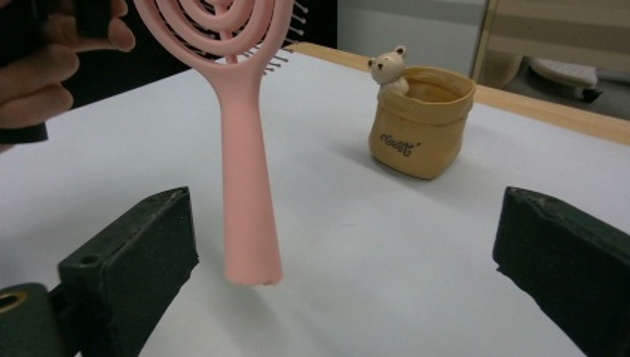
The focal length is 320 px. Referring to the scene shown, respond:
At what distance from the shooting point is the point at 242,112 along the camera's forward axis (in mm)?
157

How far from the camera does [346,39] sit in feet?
5.04

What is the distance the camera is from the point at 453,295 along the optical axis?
20.4 centimetres

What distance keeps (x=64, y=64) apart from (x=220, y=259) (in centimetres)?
15.5

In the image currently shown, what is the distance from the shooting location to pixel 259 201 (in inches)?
6.18

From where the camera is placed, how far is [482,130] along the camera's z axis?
0.34 metres

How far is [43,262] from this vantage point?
0.830 feet

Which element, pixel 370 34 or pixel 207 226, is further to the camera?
pixel 370 34

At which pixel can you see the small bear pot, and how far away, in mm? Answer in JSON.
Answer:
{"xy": [421, 118], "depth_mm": 253}

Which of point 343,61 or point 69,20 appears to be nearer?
point 69,20

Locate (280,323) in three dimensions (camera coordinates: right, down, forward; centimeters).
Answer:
(-2.1, 9.0, 20.0)

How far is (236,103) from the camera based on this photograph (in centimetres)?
15.6

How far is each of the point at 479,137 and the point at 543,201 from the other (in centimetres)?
28.3

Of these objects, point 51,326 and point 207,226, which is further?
point 207,226

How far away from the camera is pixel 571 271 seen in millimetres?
70

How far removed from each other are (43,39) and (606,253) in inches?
9.92

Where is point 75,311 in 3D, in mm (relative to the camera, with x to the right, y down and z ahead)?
(-43, 24, 57)

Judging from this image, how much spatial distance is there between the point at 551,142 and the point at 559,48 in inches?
45.17
